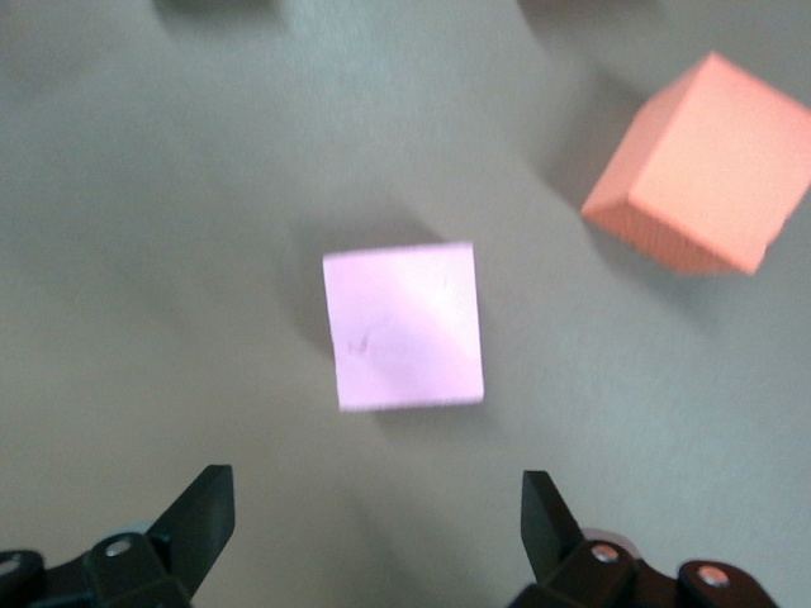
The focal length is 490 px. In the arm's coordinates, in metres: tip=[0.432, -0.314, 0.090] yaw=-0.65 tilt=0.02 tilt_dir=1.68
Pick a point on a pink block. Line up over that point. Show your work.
Pink block: at (403, 326)
Spot straight below the gripper: (393, 412)
Gap right in the picture ~ 0.009 m
Gap up in the picture ~ 0.053 m
Picture right, in the arm's axes = (cos(yaw), sin(yaw)) = (cos(-0.65), sin(-0.65)) = (0.796, -0.605)
Picture up, in the arm's axes = (-sin(yaw), cos(yaw)) = (0.605, 0.796)
Move = gap right * picture right + gap up * picture up = 0.009 * (0.796, -0.605) + 0.053 * (0.605, 0.796) = (0.039, 0.037) m
Goal = tip + move = (0.432, -0.314) + (0.039, 0.037) = (0.471, -0.277) m
Length of the move = sqrt(0.039**2 + 0.037**2) = 0.054 m
Lined up to begin with (within 0.02 m)? 0.054 >= 0.02, so no
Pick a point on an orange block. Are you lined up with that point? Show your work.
Orange block: at (702, 164)
Spot straight below the gripper: (393, 412)
Gap right in the picture ~ 0.127 m
Gap up in the picture ~ 0.114 m
Picture right, in the arm's axes = (cos(yaw), sin(yaw)) = (cos(-0.65), sin(-0.65)) = (0.796, -0.605)
Picture up, in the arm's axes = (-sin(yaw), cos(yaw)) = (0.605, 0.796)
Move = gap right * picture right + gap up * picture up = 0.127 * (0.796, -0.605) + 0.114 * (0.605, 0.796) = (0.170, 0.014) m
Goal = tip + move = (0.432, -0.314) + (0.170, 0.014) = (0.602, -0.300) m
Length of the move = sqrt(0.170**2 + 0.014**2) = 0.171 m
Lined up (within 0.02 m)? 0.171 >= 0.02, so no
